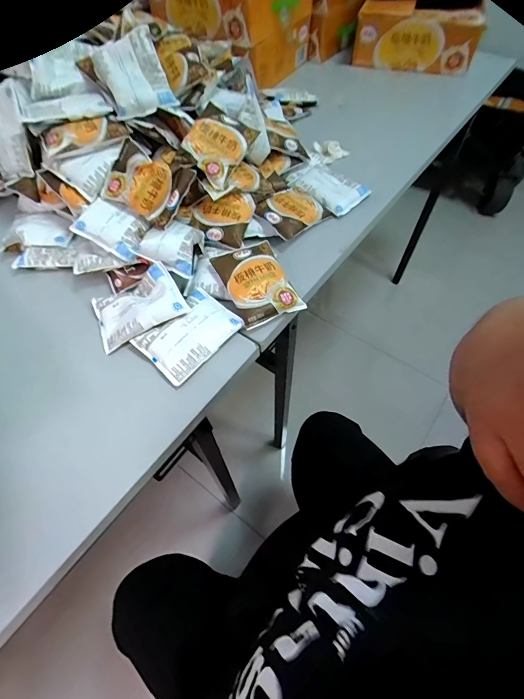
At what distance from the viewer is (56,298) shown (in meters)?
0.536

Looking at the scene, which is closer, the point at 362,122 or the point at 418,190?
the point at 362,122

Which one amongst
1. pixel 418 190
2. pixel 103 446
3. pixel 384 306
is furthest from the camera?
pixel 384 306

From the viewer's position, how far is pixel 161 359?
457 millimetres

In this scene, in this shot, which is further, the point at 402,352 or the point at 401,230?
the point at 402,352

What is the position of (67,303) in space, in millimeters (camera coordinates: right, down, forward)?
(-296, -71, 530)

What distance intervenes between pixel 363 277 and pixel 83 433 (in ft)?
4.873

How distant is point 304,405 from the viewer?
4.196 feet

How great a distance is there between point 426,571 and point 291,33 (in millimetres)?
1156

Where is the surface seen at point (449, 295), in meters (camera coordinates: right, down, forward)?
(0.801, -0.233, 1.490)

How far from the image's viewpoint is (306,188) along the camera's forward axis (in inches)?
25.14

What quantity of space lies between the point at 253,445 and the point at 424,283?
1001mm

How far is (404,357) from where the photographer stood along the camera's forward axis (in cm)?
189.2

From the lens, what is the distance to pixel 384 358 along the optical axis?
4.398ft

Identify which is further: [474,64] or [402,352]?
[402,352]

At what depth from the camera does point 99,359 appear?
480 mm

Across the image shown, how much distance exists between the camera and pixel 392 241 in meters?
1.437

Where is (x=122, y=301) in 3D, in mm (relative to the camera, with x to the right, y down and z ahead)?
(-198, -68, 493)

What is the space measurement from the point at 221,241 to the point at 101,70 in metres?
0.307

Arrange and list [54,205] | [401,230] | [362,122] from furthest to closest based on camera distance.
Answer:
1. [401,230]
2. [362,122]
3. [54,205]

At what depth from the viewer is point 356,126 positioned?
1092 mm

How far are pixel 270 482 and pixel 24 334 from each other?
86.6 cm

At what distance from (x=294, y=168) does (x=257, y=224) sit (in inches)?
7.19
